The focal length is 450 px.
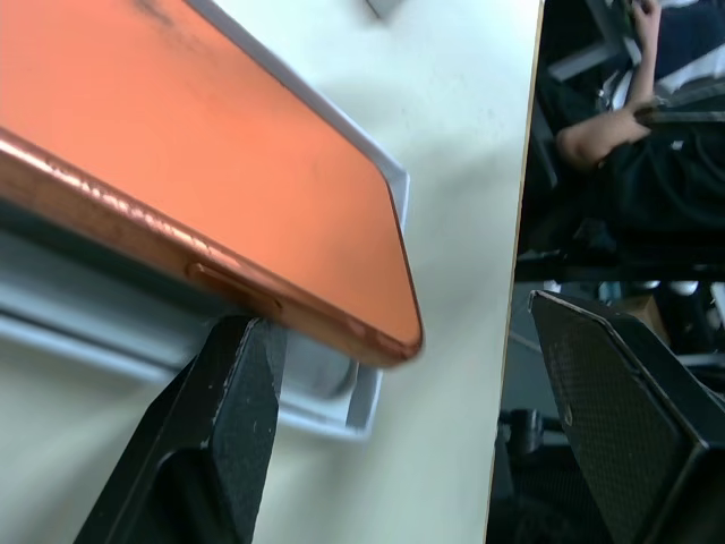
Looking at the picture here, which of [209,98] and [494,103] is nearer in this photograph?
[209,98]

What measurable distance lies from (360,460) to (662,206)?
0.87m

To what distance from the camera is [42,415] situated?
0.263 feet

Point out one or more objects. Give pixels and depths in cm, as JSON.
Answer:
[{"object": "box wall", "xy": [363, 397], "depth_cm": 13.0}, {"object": "seated person", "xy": [612, 135], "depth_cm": 82.1}]

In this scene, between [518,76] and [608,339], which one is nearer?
[608,339]

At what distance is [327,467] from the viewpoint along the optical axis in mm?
121

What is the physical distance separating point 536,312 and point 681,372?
0.04 meters

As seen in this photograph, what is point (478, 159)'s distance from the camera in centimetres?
22.4

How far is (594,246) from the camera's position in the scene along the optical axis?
85.8 centimetres

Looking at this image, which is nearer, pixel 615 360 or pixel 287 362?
pixel 615 360

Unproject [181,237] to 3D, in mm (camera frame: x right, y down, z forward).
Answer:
(-29, -6, 72)

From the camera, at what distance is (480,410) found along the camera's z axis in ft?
0.61

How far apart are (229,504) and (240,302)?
1.37 inches

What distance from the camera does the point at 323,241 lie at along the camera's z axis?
0.340ft

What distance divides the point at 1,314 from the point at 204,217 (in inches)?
1.51

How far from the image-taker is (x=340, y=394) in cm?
12.7

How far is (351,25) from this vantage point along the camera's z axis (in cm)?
17.8

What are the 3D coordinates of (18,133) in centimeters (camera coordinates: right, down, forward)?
(-4.8, -2.0, 6.1)
